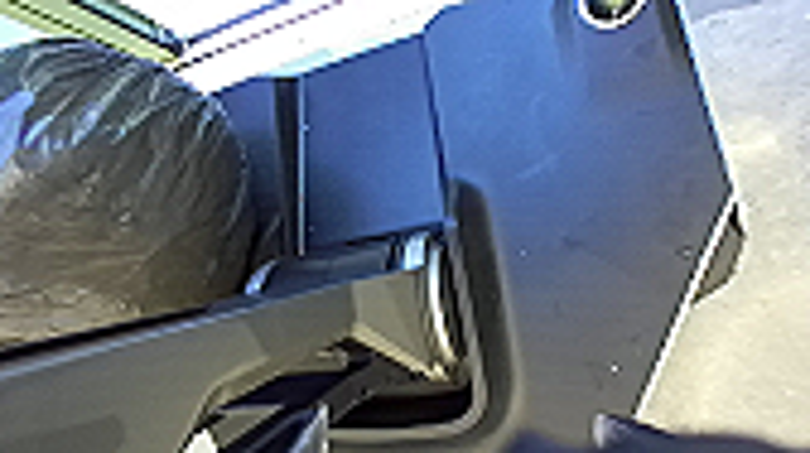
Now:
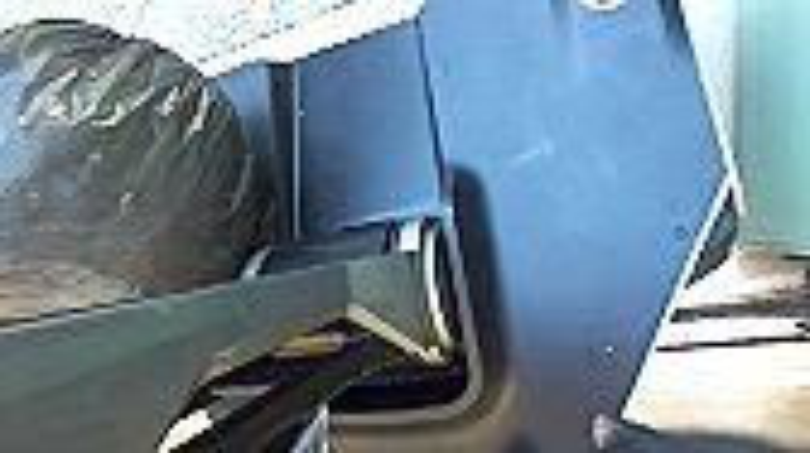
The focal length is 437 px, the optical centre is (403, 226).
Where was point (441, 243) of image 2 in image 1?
[445, 261]
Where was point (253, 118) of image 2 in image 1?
[257, 133]
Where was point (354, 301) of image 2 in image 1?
[359, 320]
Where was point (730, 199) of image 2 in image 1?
[735, 217]
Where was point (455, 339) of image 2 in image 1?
[460, 359]
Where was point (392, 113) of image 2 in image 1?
[396, 128]
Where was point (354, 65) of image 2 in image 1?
[359, 79]
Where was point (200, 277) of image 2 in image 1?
[198, 293]
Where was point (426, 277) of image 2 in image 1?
[431, 295]
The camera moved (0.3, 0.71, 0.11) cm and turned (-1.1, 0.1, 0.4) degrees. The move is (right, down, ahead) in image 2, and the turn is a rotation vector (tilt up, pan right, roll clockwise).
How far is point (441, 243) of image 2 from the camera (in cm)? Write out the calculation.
Same point in image 1: (445, 261)
Lens distortion: small
Corrected for the turn = (445, 261) rotated by (1.1, -0.1, -0.4) degrees = (444, 252)
Shift in y = 252 − 243 = 9 px, too small to triangulate
Depth by eye ≈ 36.4 cm
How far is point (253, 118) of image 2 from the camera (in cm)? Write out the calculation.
Same point in image 1: (257, 133)
Lens distortion: small
Corrected for the turn = (257, 133) rotated by (1.1, -0.1, -0.4) degrees = (255, 125)
Shift in y = 125 − 118 = 7 px, too small to triangulate
Depth by eye ≈ 51.7 cm
